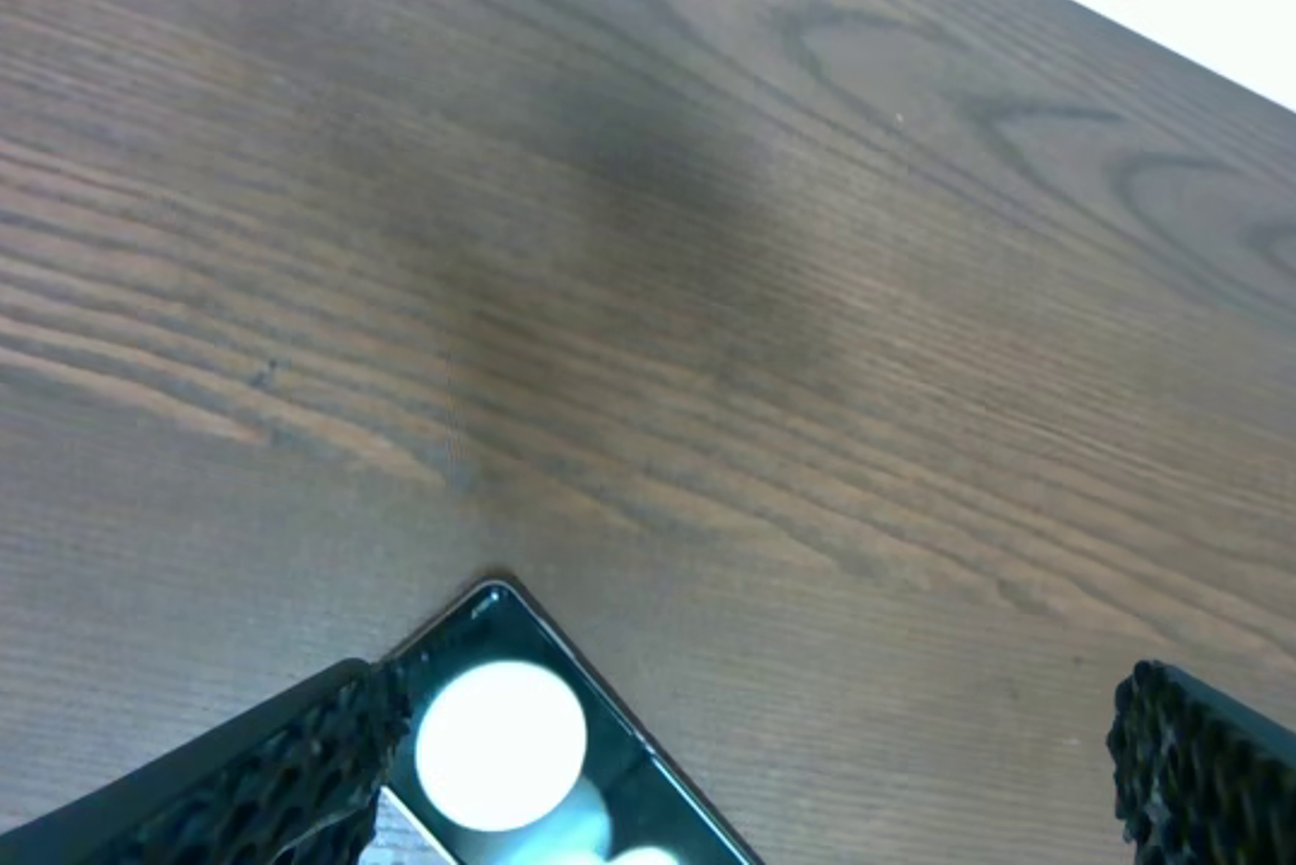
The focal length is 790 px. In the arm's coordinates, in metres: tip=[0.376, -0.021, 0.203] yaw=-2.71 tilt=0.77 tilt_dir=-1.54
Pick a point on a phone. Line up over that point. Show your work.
Phone: at (538, 781)
Spot straight below the gripper: (555, 651)
Gap right in the image ≈ -0.003 m
Gap up in the image ≈ -0.044 m
Image right, in the arm's axes = (cos(yaw), sin(yaw)) = (cos(-2.71), sin(-2.71)) = (-0.908, -0.418)
Image up, in the arm's axes = (-sin(yaw), cos(yaw)) = (0.418, -0.908)
Move = gap right × image right + gap up × image up = -0.003 × (-0.908, -0.418) + (-0.044) × (0.418, -0.908) = (-0.016, 0.041) m
Goal = tip + move = (0.376, -0.021) + (-0.016, 0.041) = (0.360, 0.020) m
Length of the move = √((-0.016)² + 0.041²) = 0.044 m
Lined up before the move (within 0.02 m)? 0.044 ≥ 0.02, so no
